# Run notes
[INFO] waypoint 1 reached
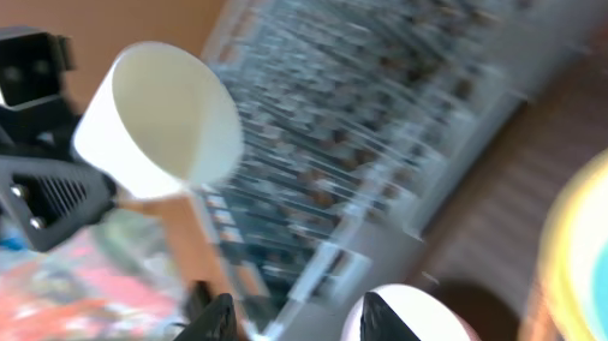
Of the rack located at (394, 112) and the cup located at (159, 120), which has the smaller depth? The cup.
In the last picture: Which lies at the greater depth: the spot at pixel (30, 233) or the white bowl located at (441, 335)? The white bowl located at (441, 335).
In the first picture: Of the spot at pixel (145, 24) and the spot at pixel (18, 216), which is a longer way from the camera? The spot at pixel (145, 24).
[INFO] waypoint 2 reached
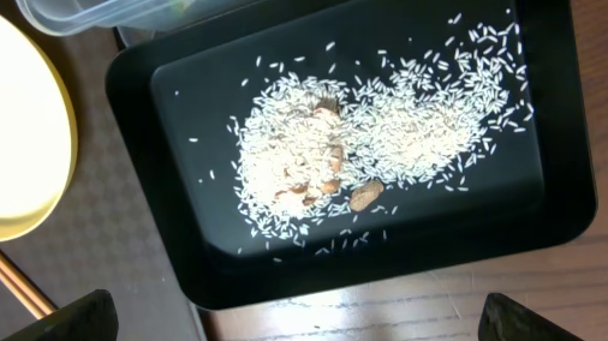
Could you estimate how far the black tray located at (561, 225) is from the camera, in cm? Roughly 24.5 cm.
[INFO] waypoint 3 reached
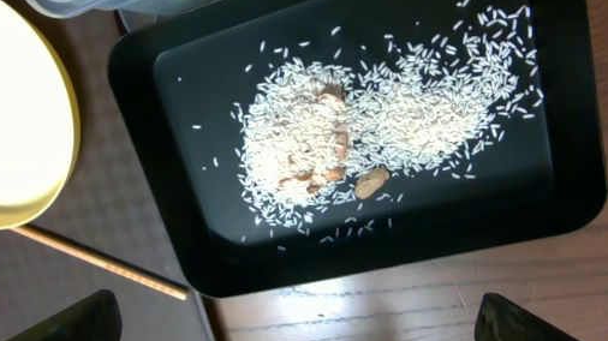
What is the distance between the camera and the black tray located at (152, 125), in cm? Roughly 27.4 cm.
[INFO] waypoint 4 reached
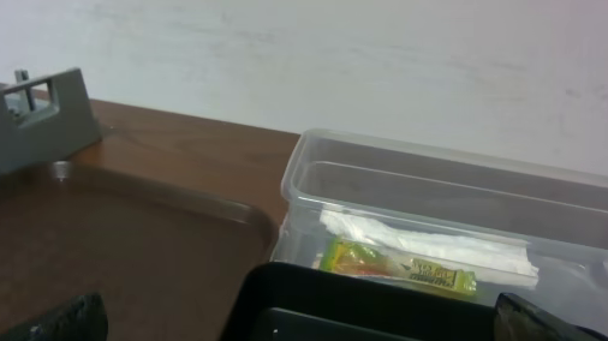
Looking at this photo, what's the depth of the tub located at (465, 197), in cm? Roughly 38.3 cm.
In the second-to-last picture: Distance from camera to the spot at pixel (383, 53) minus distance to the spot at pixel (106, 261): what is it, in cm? Roughly -6.7 cm.
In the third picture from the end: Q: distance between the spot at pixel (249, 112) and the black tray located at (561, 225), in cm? Roughly 21.6 cm.
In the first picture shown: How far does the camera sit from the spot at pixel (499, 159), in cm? Roughly 33.9 cm.
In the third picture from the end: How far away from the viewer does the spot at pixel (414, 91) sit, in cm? Roughly 26.0 cm.
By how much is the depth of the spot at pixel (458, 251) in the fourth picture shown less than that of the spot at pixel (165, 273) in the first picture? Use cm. 67.5 cm.
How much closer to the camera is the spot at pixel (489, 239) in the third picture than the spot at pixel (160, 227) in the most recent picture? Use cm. 13.0 cm.
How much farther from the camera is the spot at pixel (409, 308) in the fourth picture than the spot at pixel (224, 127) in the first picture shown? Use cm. 6.9 cm.
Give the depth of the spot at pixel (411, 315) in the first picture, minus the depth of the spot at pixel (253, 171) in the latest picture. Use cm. -20.5 cm.
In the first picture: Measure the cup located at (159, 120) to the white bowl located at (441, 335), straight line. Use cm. Roughly 24.4 cm.
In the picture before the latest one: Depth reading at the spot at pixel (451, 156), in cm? Roughly 26.6 cm.
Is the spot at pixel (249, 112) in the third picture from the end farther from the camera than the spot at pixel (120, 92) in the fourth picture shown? No.
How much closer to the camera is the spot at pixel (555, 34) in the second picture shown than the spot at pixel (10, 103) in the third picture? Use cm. 7.4 cm.
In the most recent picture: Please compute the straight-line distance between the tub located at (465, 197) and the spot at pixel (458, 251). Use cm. Roughly 7.5 cm.
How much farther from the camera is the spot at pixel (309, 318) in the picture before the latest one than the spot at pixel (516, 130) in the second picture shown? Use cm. 5.5 cm.
